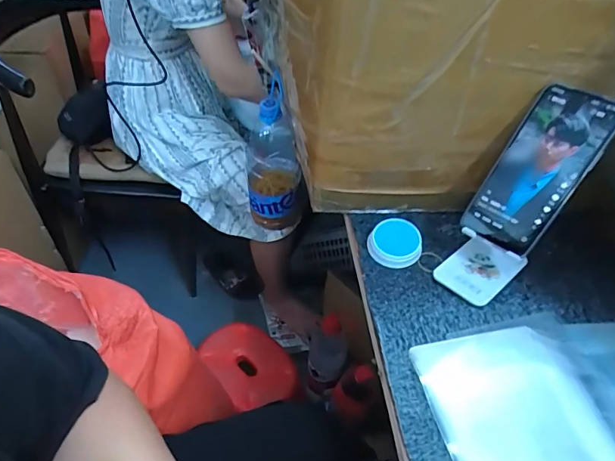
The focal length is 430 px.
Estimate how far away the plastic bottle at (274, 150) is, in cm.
80.2
